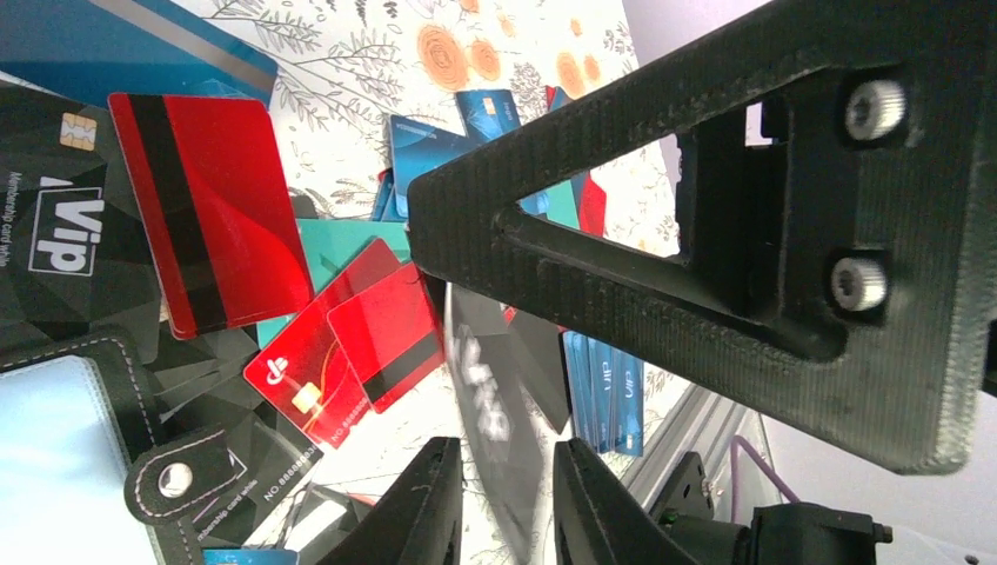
<question>For the fingers to point straight at the black VIP card at (78, 273), how much horizontal and vertical travel is needed, in centimeters?</question>
<answer>left 13.7 cm; up 0.6 cm</answer>
<question>In the image from the wrist camera, what shift lines the gripper up on the large blue VIP card at (92, 47), in centimeters?</question>
<answer>left 14.3 cm; up 7.1 cm</answer>
<question>Left or right: where is the red VIP card at (199, 144) relative to the jaws?</question>
<answer>left</answer>
<question>Please report the up or down distance, in the wrist camera image, between the gripper's pointing line and the red VIP card at (199, 144). In centimeters, please.</question>
<answer>up 3.8 cm</answer>
